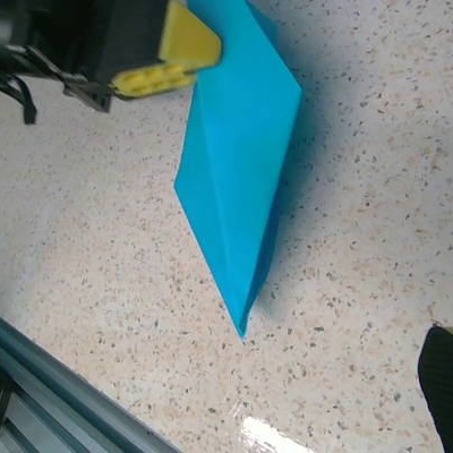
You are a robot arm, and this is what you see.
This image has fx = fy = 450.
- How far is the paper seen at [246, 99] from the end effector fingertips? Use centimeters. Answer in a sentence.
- The paper seen at [246, 99] sits 17.6 centimeters from the gripper's fingertips.
